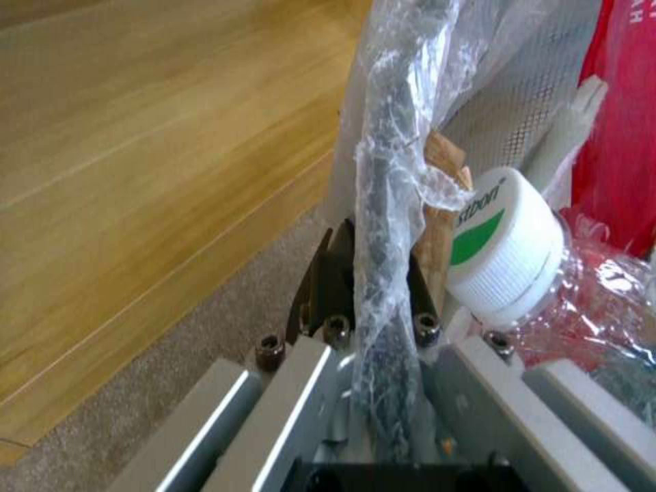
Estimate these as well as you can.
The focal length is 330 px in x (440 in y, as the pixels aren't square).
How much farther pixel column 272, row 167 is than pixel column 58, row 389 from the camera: 98 millimetres.
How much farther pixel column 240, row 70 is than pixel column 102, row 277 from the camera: 135 millimetres.
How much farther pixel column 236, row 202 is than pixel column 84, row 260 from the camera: 62 millimetres.
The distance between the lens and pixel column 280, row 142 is 382 millimetres.
